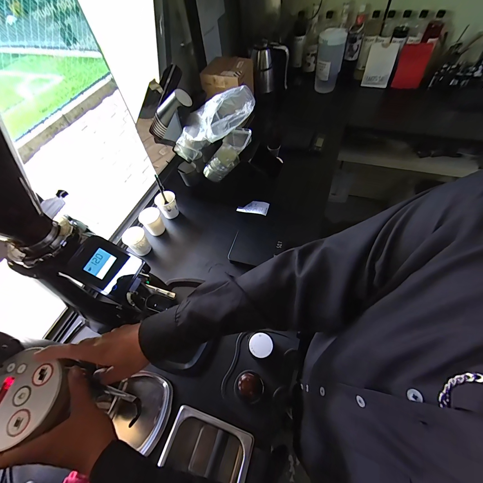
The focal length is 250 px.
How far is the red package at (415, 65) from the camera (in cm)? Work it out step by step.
Opposite edges: (420, 42), (405, 89)
Actual size ≈ 25.8 cm
Apparent size = √((420 - 405)² + (89 - 42)²) = 49 px
Depth = focal length × actual size / apparent size = 250 × 25.8 / 49 = 131.6 cm
